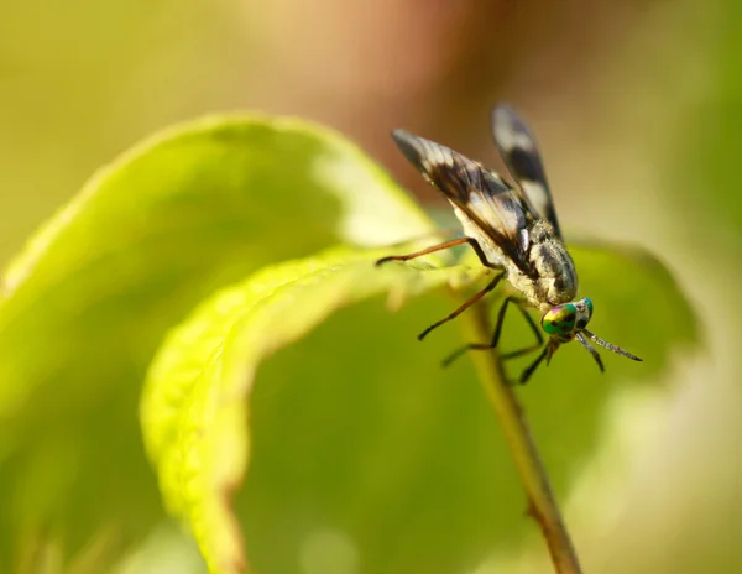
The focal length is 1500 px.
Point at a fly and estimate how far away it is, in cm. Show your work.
Position in the image: (510, 238)
Opposite edges: (406, 131), (601, 369)
Size in pixels = sqrt((601 - 406)**2 + (369 - 131)**2) = 308 px
Real size ~ 1.1 cm
Distance = focal length * real size / size in pixels = 1500 * 1.1 / 308 = 5.4 cm
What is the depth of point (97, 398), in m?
0.054
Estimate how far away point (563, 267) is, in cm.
5.5
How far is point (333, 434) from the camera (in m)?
0.057
